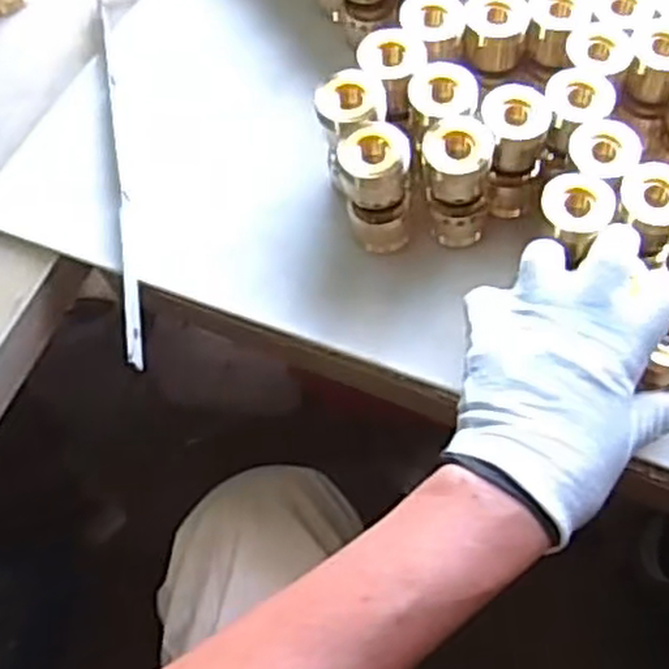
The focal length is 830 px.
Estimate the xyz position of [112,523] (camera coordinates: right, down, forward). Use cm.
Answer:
(-30.4, 26.7, 129.5)

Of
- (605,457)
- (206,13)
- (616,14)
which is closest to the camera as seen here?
(605,457)

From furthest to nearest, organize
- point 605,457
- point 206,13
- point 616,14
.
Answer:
point 206,13
point 616,14
point 605,457

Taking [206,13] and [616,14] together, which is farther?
[206,13]

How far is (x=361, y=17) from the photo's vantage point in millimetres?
600

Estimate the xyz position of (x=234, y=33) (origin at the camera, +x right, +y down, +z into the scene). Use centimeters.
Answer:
(-7.4, -23.6, 66.0)

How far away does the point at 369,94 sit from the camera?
511 mm

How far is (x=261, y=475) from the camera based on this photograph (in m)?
0.67

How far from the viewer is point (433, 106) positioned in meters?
0.50

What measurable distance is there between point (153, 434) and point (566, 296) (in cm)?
98.0

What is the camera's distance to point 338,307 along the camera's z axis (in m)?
0.55

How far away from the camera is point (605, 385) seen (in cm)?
39.7

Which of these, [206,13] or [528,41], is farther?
[206,13]

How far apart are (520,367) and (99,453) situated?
0.98m

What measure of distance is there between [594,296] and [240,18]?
0.40 meters

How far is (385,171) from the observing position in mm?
494

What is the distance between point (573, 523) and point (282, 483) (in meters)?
0.32

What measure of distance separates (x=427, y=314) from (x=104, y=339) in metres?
0.81

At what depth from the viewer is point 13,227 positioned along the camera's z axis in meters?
0.60

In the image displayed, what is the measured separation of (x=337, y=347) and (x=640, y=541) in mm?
774

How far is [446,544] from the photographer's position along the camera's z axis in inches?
14.44

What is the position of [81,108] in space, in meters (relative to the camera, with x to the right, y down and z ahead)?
(-0.176, -0.164, 0.633)
